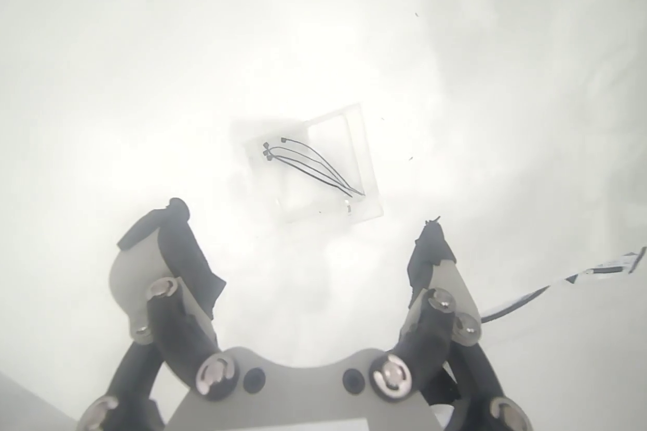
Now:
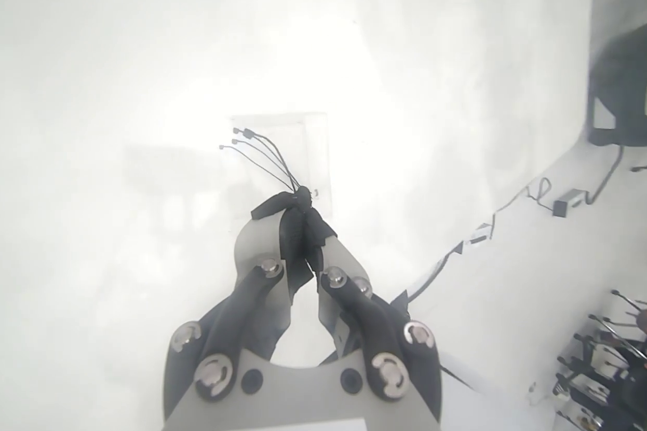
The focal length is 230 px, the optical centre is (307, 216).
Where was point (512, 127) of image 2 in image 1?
out of view
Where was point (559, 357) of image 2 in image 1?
out of view
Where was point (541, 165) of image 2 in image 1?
out of view
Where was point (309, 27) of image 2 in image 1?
[366, 18]
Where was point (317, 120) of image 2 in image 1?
[363, 125]
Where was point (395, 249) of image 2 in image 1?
hidden
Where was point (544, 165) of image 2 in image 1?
out of view
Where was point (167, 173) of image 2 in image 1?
[213, 173]
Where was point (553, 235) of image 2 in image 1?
out of view
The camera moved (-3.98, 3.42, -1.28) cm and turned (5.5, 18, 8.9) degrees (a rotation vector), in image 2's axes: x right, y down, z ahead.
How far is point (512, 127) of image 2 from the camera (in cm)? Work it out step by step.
Same point in image 1: out of view, so can't triangulate
Depth by eye ≈ 35.5 cm
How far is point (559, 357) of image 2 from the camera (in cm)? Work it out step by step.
Same point in image 1: out of view, so can't triangulate
Depth by eye ≈ 252.3 cm
